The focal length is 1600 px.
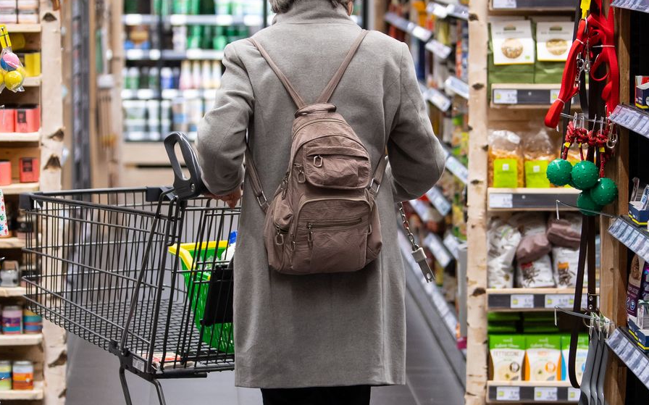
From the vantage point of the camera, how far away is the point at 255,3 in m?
13.9

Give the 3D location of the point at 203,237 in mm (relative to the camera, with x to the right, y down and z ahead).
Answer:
(-378, 109, 5031)

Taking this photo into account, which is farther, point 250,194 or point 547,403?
point 547,403

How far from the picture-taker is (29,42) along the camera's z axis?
6.49m

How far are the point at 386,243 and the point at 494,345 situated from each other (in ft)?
7.54

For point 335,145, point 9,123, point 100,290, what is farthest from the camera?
point 9,123

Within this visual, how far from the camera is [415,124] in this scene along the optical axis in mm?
4326

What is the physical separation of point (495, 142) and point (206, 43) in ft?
25.7

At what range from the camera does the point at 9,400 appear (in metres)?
6.43

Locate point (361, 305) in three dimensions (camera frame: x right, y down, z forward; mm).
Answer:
(98, 275, 4286)

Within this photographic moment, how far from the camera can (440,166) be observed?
436cm

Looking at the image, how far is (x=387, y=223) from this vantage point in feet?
14.3

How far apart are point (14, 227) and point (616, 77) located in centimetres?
308

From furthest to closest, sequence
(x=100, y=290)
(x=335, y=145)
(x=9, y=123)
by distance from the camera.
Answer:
(x=9, y=123) > (x=100, y=290) > (x=335, y=145)

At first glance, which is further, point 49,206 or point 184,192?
point 49,206

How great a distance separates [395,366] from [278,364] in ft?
1.08

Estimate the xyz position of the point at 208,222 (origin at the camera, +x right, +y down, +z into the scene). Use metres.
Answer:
(-0.35, 0.06, 4.77)

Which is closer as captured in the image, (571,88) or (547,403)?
(571,88)

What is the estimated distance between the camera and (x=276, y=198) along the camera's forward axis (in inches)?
165

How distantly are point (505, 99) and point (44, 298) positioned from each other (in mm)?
2055

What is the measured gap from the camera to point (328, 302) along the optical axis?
427 cm

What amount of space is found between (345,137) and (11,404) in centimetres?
289

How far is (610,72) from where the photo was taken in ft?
14.3
